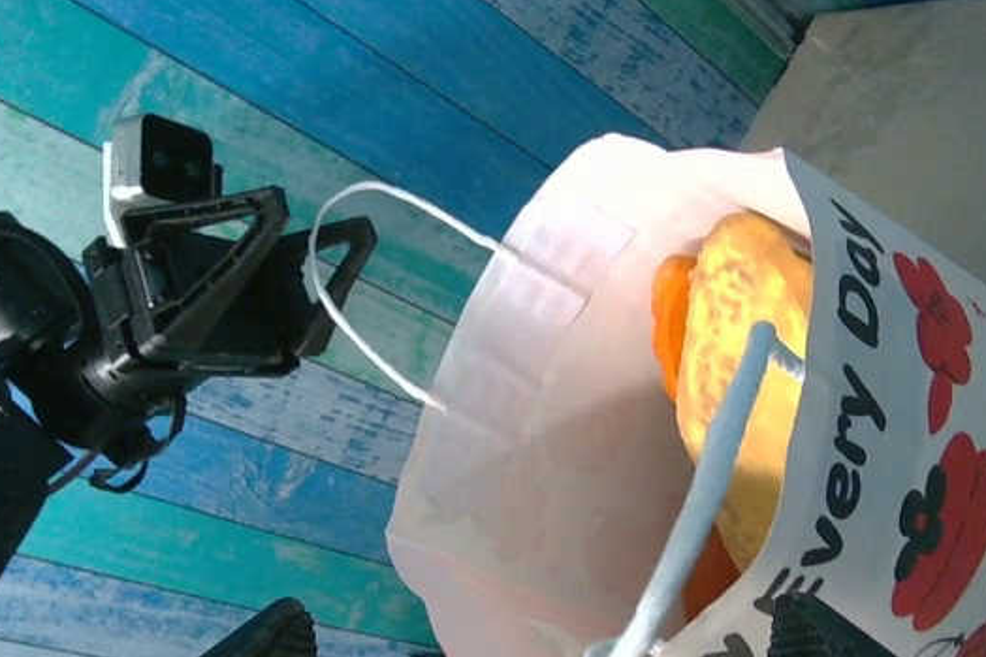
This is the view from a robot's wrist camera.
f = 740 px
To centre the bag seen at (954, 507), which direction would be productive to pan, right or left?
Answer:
right
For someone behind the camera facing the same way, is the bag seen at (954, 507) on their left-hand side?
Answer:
no
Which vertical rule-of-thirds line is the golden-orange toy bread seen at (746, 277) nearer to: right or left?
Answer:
right
